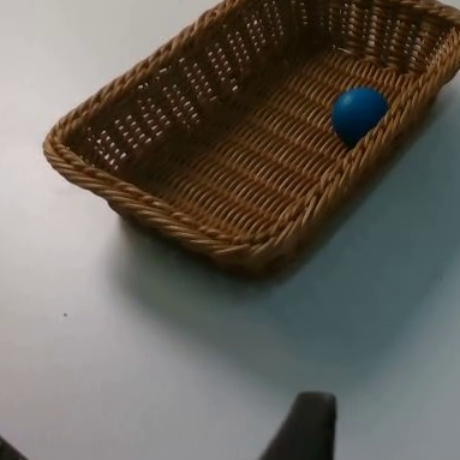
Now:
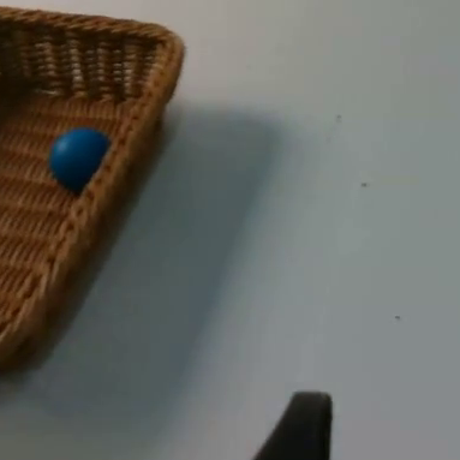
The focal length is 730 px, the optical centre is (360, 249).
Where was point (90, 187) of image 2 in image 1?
[364, 141]
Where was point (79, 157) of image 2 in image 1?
[360, 113]
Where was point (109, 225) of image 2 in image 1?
[365, 180]
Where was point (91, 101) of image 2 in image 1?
[378, 66]
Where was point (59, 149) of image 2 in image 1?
[344, 101]
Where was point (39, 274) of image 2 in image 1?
[306, 203]
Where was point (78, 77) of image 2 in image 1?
[372, 42]
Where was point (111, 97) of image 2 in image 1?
[395, 67]
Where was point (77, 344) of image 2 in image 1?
[313, 274]
